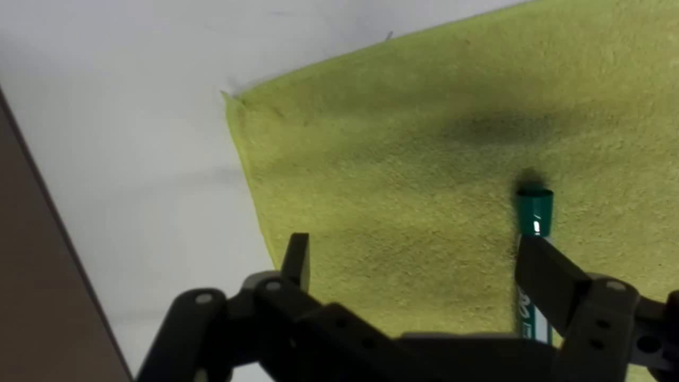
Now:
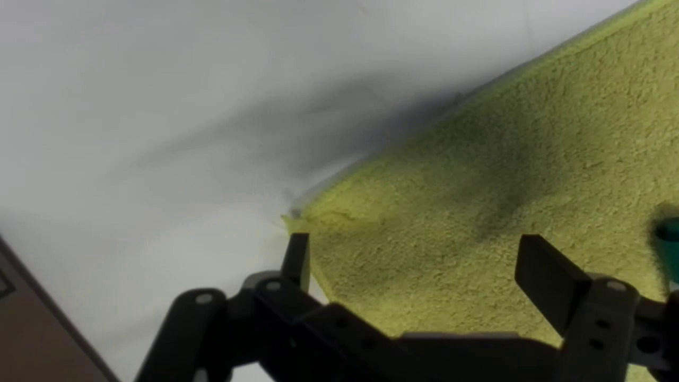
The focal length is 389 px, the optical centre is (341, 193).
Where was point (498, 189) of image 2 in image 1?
[404, 123]
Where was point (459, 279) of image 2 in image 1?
[354, 192]
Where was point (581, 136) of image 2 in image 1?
[479, 96]
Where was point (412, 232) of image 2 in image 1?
[327, 141]
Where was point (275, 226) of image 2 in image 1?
[216, 103]
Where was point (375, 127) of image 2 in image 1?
[318, 40]
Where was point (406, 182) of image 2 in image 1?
[331, 95]
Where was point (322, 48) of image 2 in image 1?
out of view
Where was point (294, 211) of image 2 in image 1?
[234, 94]
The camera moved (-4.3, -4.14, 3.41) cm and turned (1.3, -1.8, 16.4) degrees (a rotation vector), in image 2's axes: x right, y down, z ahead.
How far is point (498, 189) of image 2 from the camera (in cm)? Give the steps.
In image 1: (404, 123)
Lens distortion: small
Corrected for the turn = (404, 123) rotated by (-1.3, 1.8, -16.4) degrees = (395, 115)
Disparity in x = 395 − 498 = -103 px
Pixels from centre = 395 − 341 = 54 px
Depth = (focal length × move right − pixels from centre × move ahead) / disparity = (389 × (-4.3) − 54 × 3.41) / (-103) = (-1672.7 − 184.14) / (-103) = -1856.84 / (-103) = 18.0 cm
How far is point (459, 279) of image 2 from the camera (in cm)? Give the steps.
In image 1: (354, 192)
Lens distortion: small
Corrected for the turn = (354, 192) rotated by (-1.3, 1.8, -16.4) degrees = (367, 195)
Disparity in x = 367 − 459 = -92 px
Pixels from centre = 367 − 341 = 26 px
Depth = (focal length × move right − pixels from centre × move ahead) / disparity = (389 × (-4.3) − 26 × 3.41) / (-92) = (-1672.7 − 88.66) / (-92) = -1761.36 / (-92) = 19.1 cm
